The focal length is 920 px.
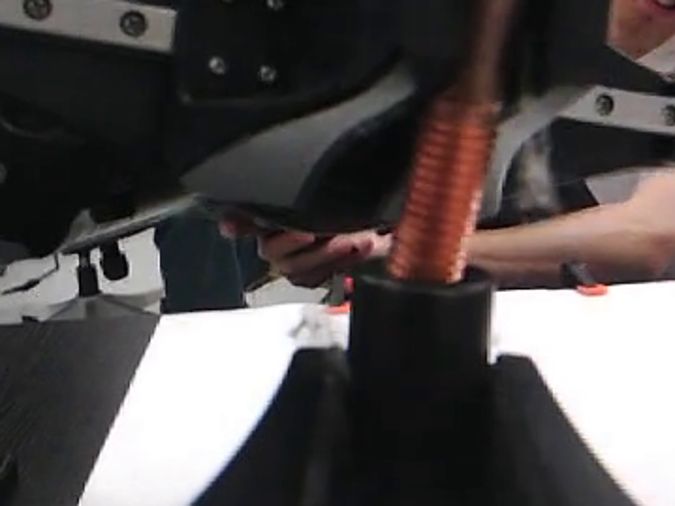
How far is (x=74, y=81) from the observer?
14.5 cm

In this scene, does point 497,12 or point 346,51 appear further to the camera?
point 346,51

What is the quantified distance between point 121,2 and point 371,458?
78mm

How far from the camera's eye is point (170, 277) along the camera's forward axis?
6.357 ft

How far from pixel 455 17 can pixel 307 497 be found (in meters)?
0.053

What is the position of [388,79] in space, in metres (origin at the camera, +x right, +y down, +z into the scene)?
(0.006, -0.022, 0.117)

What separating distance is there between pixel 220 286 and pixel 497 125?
1.845 metres

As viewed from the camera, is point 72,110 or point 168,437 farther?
point 168,437

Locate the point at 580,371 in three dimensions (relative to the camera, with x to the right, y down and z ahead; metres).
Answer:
(0.153, 0.075, 0.578)

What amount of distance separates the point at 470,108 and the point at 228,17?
0.046 metres

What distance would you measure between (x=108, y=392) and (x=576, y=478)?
0.541 metres

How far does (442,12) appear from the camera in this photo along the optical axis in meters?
0.101

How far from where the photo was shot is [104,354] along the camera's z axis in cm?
65.4

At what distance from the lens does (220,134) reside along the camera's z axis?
0.459ft

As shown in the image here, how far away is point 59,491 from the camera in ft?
1.617

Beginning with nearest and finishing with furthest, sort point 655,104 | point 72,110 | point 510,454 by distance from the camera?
point 510,454, point 72,110, point 655,104

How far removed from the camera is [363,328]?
10.6 centimetres

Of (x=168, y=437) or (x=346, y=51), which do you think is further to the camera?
(x=168, y=437)

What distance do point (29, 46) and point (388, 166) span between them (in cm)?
5.8

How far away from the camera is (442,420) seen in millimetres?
104

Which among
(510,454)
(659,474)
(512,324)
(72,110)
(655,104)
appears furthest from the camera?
(512,324)

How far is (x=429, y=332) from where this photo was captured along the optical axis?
10.3 centimetres

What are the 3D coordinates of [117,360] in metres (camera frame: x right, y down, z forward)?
(-0.148, 0.072, 0.646)
